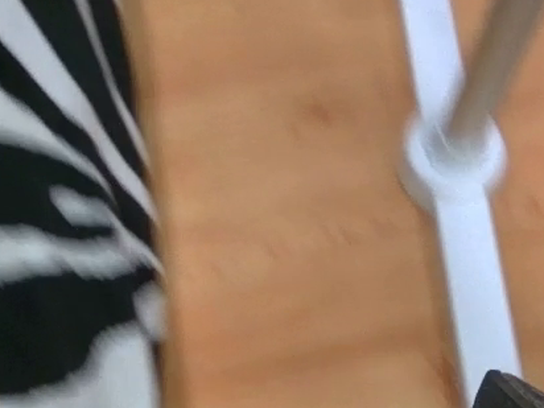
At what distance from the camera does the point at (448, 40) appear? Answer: 0.547 meters.
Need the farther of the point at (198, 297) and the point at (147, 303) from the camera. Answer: The point at (198, 297).
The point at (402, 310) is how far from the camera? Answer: 0.491 meters.
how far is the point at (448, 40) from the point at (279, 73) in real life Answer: 0.108 meters.
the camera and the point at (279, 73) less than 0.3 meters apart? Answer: No.
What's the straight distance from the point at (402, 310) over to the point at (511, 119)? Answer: 0.143 meters.
